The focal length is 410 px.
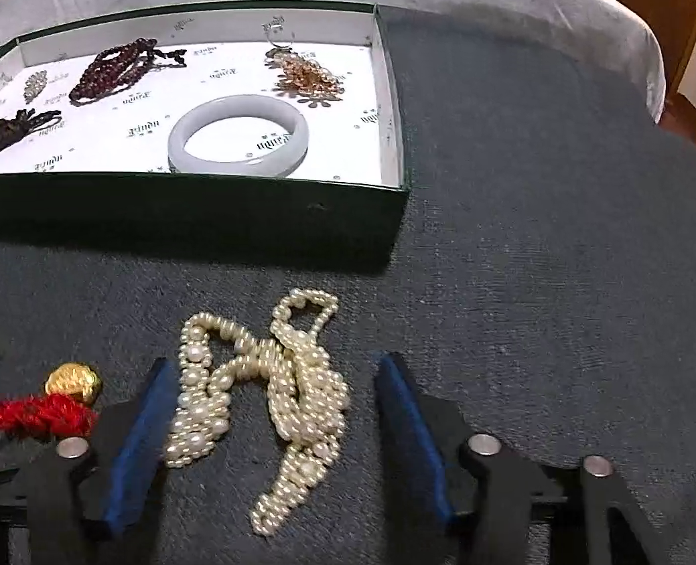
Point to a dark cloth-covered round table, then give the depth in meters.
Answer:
(575,229), 0.180 meters

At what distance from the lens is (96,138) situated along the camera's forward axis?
0.188 m

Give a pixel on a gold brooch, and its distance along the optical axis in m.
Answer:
(307, 79), 0.217 m

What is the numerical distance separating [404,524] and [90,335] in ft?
0.400

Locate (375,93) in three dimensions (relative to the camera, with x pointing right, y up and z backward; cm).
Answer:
(1.9, 11.2, -22.7)

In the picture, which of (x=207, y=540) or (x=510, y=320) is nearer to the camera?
(x=207, y=540)

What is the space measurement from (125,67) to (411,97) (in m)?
0.196

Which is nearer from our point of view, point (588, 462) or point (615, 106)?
point (588, 462)

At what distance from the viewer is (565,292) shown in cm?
15.6

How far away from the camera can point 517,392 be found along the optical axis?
130mm

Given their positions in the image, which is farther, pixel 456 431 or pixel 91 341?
pixel 91 341

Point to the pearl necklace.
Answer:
(313, 390)

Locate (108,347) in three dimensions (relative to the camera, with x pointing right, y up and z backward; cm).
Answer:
(-8.1, -2.4, -12.3)

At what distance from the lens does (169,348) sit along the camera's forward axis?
0.126 meters

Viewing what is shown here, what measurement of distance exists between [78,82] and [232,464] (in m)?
0.289

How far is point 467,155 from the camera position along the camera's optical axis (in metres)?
0.205

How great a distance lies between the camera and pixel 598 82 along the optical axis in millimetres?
333

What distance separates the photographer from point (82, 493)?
5.6cm

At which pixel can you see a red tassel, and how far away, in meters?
(52,404), 0.100 meters

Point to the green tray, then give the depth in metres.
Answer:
(139, 209), 0.136 metres

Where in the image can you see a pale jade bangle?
(236, 136)

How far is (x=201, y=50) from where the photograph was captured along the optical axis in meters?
0.257

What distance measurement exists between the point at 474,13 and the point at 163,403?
481 millimetres
